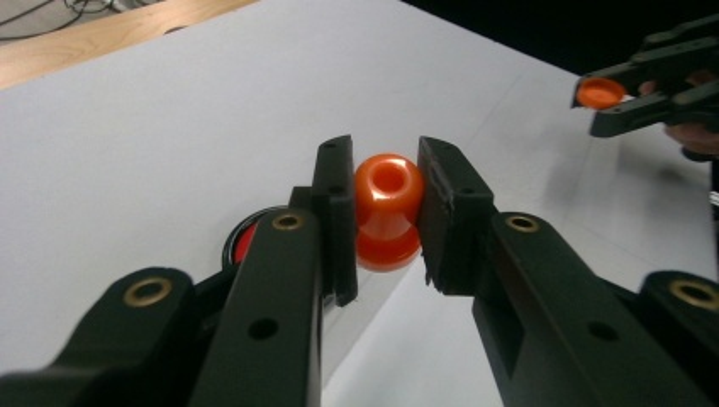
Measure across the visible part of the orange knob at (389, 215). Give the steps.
Physical size ~ 3.3 cm
Opposite edges: (389, 155), (389, 270)
Apparent size = 270 - 155 = 115 px
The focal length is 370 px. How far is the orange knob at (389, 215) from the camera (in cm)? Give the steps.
Distance from the camera = focal length * physical size / apparent size = 370 * 3.3 / 115 = 10.6 cm
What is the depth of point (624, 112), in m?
0.23
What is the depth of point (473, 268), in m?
0.08
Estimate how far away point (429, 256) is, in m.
0.09
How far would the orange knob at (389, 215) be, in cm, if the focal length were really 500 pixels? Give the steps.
Distance from the camera = focal length * physical size / apparent size = 500 * 3.3 / 115 = 14.3 cm
